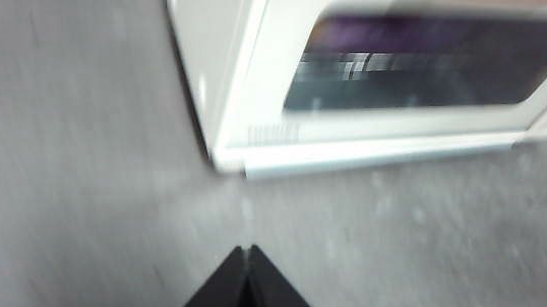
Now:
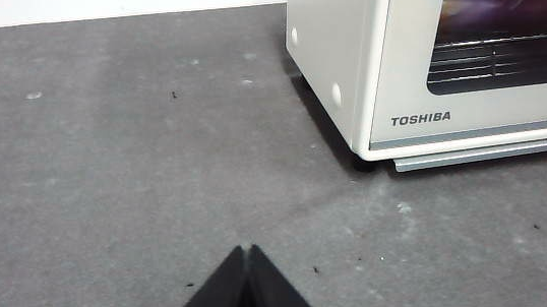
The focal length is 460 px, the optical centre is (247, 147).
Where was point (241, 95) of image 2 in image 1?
[111, 37]
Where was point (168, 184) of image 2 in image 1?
[16, 155]
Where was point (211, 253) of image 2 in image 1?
[56, 246]
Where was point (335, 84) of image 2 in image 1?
[202, 78]
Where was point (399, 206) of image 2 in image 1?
[241, 201]
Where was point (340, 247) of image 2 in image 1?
[180, 244]
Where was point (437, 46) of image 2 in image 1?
[296, 78]
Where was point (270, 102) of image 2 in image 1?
[142, 53]
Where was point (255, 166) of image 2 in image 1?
[114, 140]
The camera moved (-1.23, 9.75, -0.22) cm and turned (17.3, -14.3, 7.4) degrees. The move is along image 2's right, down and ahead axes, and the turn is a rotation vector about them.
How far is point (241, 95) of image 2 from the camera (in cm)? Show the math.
Match in image 1: (111, 37)
Lens distortion: small
With the camera's turn undone = (111, 37) rotated by (-17.3, 14.3, -7.4) degrees = (228, 190)
Disparity in y = 190 - 95 = 95 px
Pixels from centre = 190 - 147 = 43 px
Depth = (focal length * move down - pixels from centre * move ahead) / disparity = (460 * 9.75 - 43 * (-0.22)) / 95 = (4485 - (-9.46)) / 95 = 4494.46 / 95 = 47.3 cm
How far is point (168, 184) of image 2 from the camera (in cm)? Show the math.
Match in image 1: (16, 155)
Lens distortion: small
With the camera's turn undone = (16, 155) rotated by (-17.3, 14.3, -7.4) degrees = (149, 315)
Disparity in y = 315 - 184 = 131 px
Pixels from centre = 315 - 147 = 168 px
Depth = (focal length * move down - pixels from centre * move ahead) / disparity = (460 * 9.75 - 168 * (-0.22)) / 131 = (4485 - (-36.96)) / 131 = 4521.96 / 131 = 34.5 cm
